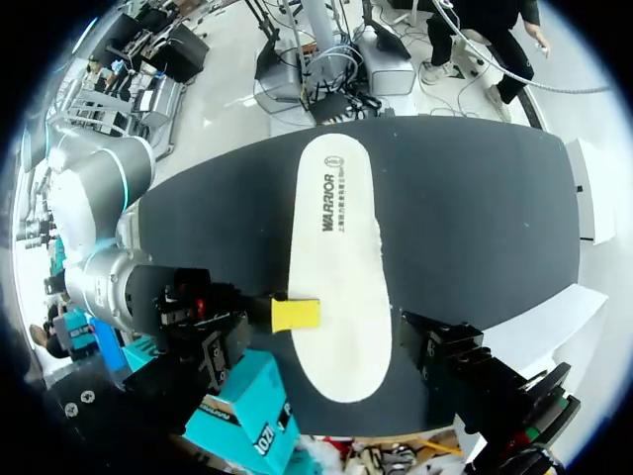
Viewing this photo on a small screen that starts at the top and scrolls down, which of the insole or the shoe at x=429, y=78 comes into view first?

The shoe.

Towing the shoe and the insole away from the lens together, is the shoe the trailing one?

No.

